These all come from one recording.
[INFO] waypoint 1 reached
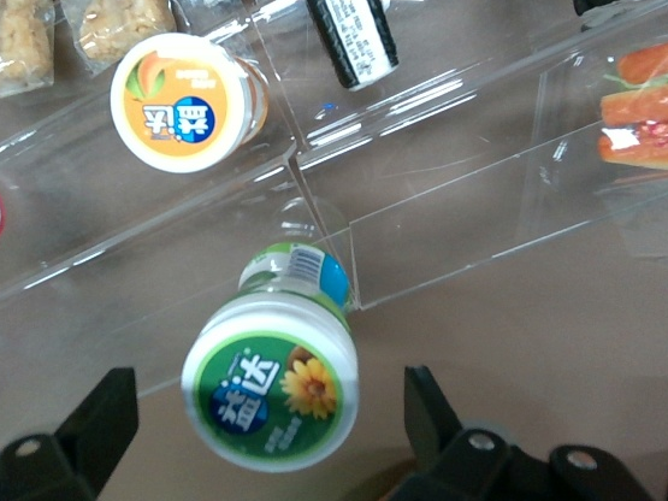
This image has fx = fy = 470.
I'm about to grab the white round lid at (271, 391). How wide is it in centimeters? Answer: 5.4 centimeters.
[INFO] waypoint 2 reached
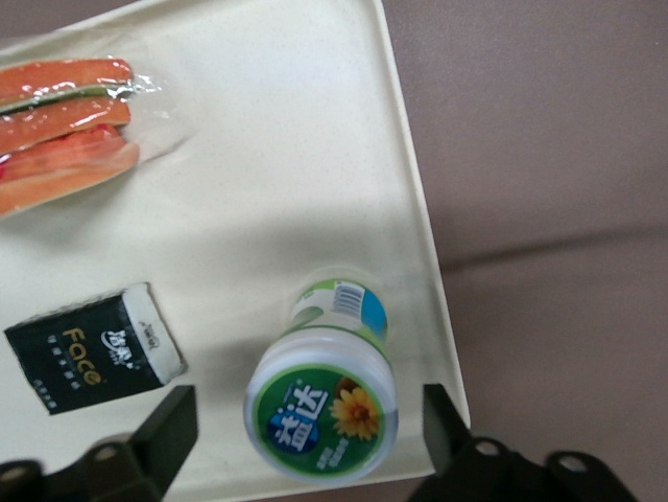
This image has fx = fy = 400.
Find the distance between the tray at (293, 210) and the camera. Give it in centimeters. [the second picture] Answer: 20.3 centimeters.
